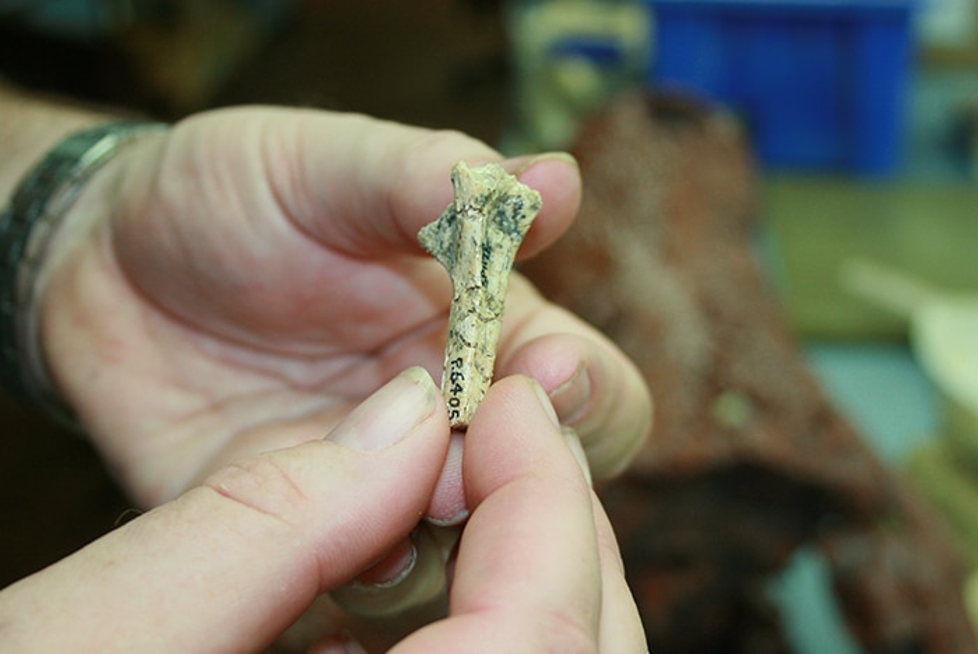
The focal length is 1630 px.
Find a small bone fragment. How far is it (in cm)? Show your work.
Pixel: (477, 274)
Edges: (460, 428), (491, 165)
Size in pixels = sqrt((491 - 460)^2 + (428 - 165)^2) = 265 px
Physical size ≈ 4.3 cm
Depth = focal length * physical size / size in pixels = 1630 * 4.3 / 265 = 26.4 cm
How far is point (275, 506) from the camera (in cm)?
23.1
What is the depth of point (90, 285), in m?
0.342
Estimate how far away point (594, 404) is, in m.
0.291
